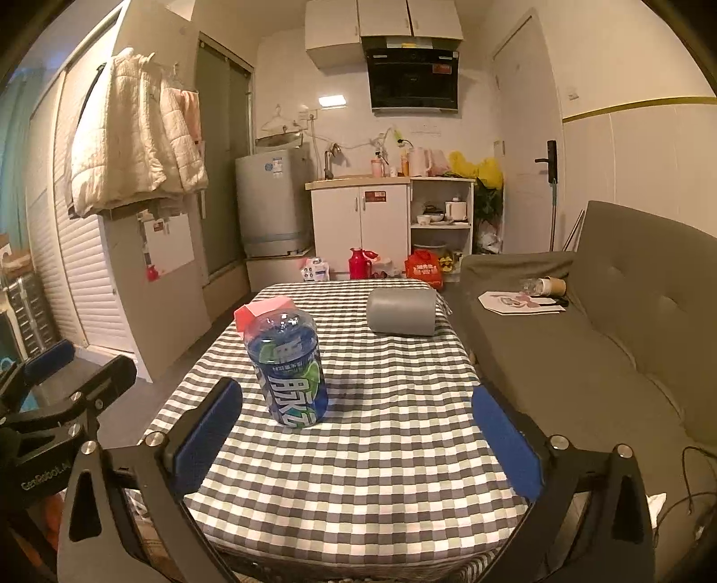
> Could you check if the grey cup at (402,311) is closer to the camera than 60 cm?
yes
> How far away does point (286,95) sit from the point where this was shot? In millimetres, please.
1940 mm
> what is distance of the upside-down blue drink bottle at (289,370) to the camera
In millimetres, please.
235 mm
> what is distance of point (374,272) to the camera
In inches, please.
70.7 in
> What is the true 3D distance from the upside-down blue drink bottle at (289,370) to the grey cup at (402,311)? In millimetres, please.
212 mm
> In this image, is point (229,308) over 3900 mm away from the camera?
no
